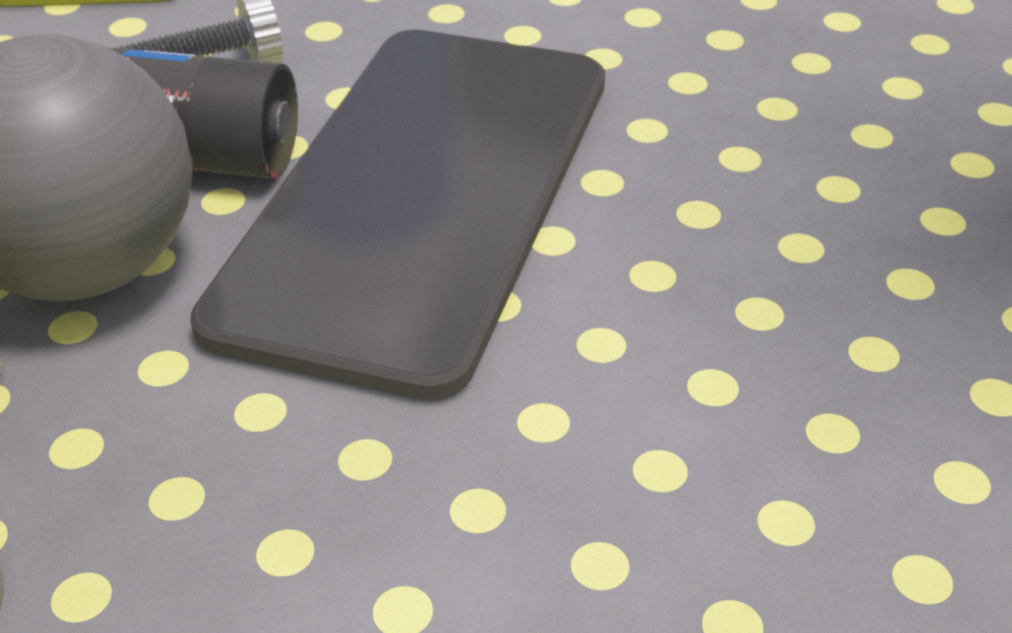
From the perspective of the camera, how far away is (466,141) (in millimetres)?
378

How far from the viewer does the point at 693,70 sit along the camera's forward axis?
1.377 ft

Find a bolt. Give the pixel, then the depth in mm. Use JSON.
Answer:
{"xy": [227, 36], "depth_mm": 411}

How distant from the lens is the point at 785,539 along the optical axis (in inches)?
11.05

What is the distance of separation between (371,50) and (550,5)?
0.221ft

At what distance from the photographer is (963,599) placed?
26.9cm

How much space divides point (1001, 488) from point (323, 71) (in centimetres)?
24.6

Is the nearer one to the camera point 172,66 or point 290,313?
point 290,313

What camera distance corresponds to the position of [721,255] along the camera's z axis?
0.351 metres

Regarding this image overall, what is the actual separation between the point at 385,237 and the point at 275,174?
4.8cm

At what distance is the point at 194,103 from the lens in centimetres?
35.8

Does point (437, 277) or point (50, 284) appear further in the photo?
point (437, 277)

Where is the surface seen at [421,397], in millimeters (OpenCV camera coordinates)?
(-20, 19, 310)

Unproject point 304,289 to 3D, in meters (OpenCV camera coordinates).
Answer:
(-0.052, -0.007, 0.330)

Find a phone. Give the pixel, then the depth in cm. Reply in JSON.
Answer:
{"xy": [406, 217], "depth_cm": 35.2}

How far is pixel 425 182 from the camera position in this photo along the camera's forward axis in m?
0.363

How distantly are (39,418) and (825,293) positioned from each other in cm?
20.1

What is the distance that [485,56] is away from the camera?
412 mm

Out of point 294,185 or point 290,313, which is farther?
point 294,185
